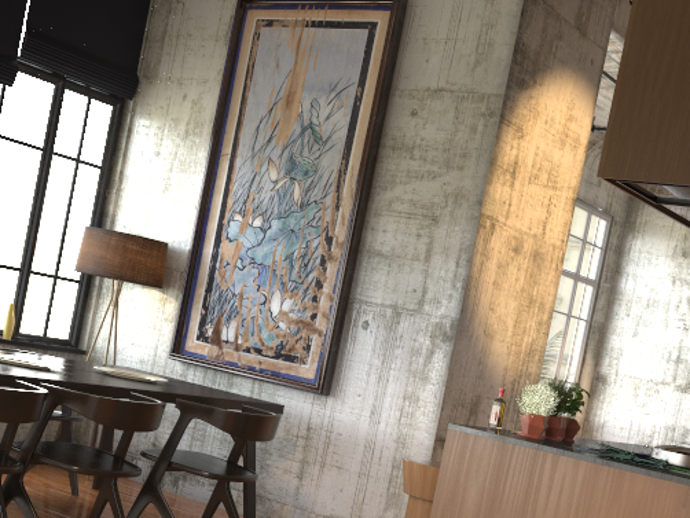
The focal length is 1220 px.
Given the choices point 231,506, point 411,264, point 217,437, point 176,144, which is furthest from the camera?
point 176,144

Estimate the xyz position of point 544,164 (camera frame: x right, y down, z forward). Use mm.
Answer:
(1556, -728, 9629)

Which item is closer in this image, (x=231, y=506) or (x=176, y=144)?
(x=231, y=506)

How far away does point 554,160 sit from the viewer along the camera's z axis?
975cm

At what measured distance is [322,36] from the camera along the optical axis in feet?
32.6

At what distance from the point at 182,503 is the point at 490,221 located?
3320 mm

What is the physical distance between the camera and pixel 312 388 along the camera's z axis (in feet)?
30.6

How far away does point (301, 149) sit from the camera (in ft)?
32.4

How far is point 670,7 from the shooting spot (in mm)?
5592

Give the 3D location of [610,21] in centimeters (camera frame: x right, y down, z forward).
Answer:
(217, -193, 1023)

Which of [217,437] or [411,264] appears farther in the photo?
[217,437]

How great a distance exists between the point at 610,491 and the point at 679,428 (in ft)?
47.6

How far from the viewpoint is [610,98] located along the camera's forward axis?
16011 millimetres

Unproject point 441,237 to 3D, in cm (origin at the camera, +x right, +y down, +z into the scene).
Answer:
(71, -16, 906)

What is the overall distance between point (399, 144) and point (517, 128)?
900 mm

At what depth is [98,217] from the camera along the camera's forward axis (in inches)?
432

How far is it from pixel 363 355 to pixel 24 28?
12.8 feet

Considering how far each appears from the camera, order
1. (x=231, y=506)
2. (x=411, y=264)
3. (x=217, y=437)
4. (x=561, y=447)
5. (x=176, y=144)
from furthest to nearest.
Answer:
(x=176, y=144) → (x=217, y=437) → (x=411, y=264) → (x=231, y=506) → (x=561, y=447)

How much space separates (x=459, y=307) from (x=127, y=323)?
334 cm

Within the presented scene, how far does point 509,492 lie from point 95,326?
20.4ft

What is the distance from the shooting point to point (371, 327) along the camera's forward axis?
9.28m

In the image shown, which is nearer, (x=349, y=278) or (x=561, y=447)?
(x=561, y=447)

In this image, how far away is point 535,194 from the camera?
9562mm
